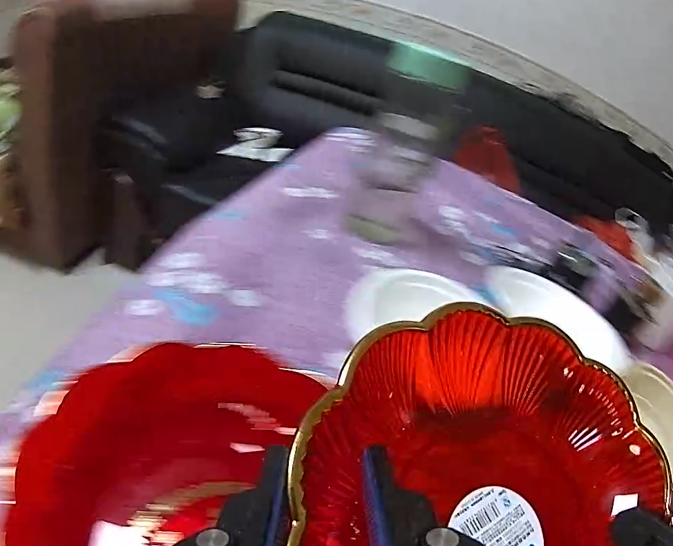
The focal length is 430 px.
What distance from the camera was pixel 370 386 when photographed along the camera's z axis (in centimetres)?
13.4

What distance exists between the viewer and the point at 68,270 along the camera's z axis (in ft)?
4.28

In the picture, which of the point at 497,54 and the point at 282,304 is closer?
the point at 282,304

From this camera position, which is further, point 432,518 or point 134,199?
point 134,199

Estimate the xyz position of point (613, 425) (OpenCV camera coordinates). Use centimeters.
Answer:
(12.6, 6.3, 15.2)

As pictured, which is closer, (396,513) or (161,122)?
(396,513)

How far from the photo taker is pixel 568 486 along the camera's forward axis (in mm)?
151

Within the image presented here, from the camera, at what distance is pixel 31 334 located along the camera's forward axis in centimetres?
107.2

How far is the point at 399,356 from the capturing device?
0.468ft

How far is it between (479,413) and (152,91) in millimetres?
1492

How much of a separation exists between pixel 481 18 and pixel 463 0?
10.1cm

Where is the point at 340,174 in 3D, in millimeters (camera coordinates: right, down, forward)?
(6, -130, 552)

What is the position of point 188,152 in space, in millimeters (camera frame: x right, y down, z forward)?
(-439, -378, 1196)

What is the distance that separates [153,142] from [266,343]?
3.399 ft

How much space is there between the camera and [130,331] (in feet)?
0.90

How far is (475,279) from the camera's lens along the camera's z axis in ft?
1.49

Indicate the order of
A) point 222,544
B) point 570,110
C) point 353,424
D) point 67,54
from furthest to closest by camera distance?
point 570,110 → point 67,54 → point 353,424 → point 222,544

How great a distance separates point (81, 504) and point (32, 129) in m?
1.22

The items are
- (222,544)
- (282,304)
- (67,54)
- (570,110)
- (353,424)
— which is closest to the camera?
(222,544)

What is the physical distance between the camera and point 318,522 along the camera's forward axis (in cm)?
10.5

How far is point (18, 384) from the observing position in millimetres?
937

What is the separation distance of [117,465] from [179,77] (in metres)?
1.52

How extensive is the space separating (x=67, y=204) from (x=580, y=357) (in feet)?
4.63
